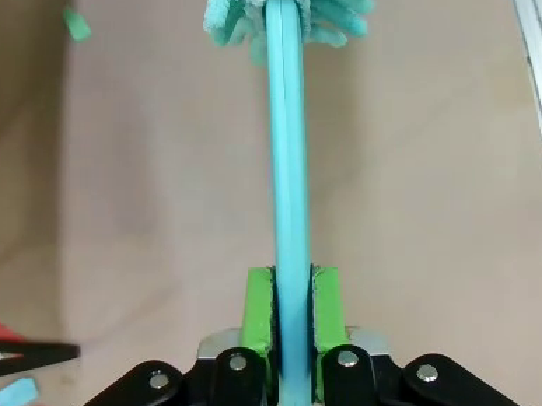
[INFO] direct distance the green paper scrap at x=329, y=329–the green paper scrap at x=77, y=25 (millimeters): 421
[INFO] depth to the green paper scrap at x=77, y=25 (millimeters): 448
